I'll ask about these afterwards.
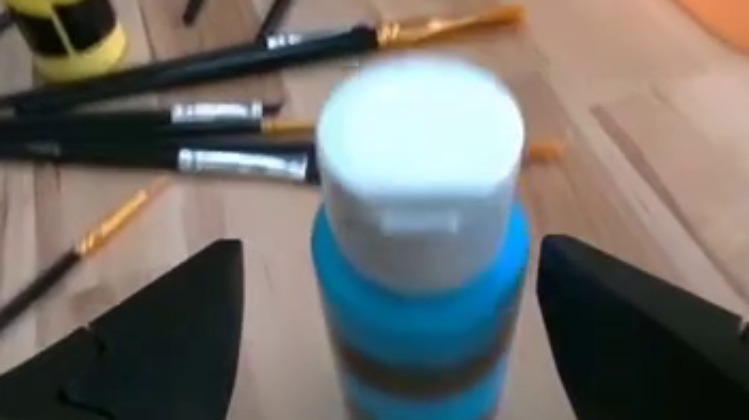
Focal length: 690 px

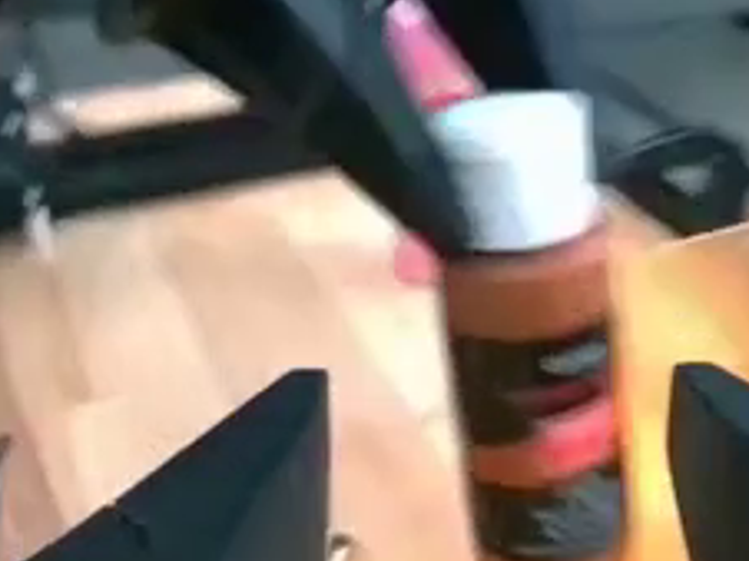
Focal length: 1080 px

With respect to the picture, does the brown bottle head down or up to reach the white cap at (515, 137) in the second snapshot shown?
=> up
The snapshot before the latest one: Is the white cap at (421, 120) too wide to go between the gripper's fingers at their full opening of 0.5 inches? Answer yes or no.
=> yes
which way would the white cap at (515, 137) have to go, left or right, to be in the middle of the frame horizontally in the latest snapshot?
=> left
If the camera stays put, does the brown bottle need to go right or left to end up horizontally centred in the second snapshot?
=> left
